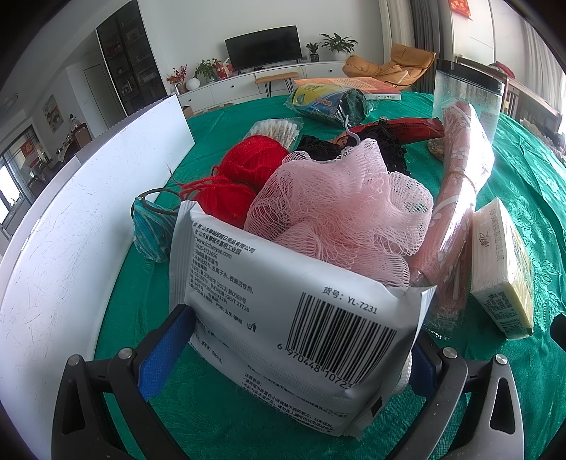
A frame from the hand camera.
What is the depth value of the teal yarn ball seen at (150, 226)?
Roughly 14.6 cm.
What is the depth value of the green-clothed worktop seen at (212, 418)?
Roughly 8.7 cm.
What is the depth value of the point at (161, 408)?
Roughly 9.1 cm.
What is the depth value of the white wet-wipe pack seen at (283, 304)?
Roughly 6.4 cm.
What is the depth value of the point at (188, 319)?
Roughly 9.0 cm.
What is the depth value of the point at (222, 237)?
Roughly 7.1 cm.
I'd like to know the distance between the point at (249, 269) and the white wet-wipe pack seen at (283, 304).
Roughly 1.5 cm.
